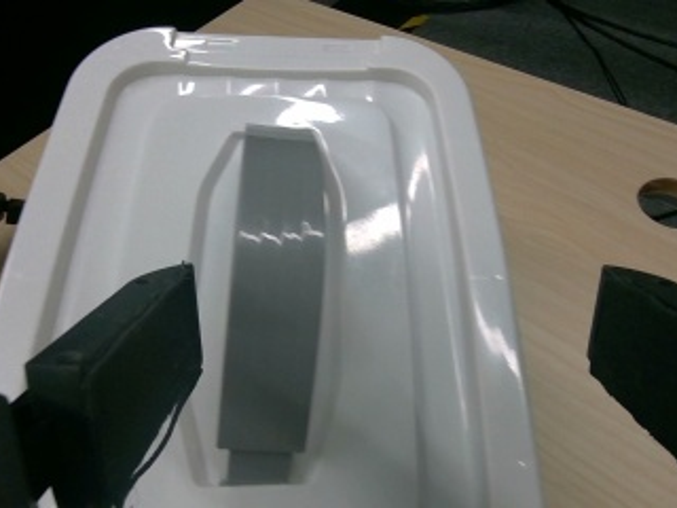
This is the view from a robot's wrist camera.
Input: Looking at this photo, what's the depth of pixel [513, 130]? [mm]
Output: 401 mm
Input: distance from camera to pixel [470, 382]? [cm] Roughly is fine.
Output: 15 cm
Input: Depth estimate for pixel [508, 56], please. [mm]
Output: 1455 mm
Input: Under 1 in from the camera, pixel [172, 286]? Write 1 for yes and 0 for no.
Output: 0
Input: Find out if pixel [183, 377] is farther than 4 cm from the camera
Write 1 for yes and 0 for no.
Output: 1
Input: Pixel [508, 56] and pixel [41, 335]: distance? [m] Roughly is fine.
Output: 1.59 m
